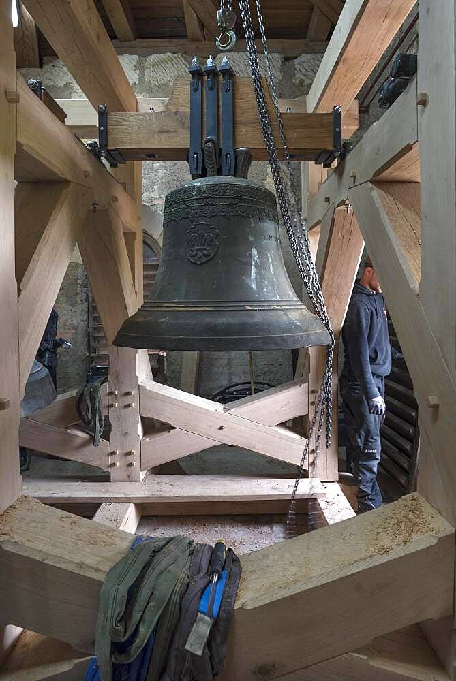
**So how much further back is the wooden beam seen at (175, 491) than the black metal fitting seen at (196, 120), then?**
1.49 m

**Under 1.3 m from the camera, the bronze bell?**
no

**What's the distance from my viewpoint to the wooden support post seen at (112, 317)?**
4.31 m

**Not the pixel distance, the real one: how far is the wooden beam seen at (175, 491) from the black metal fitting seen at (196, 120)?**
2.65 m

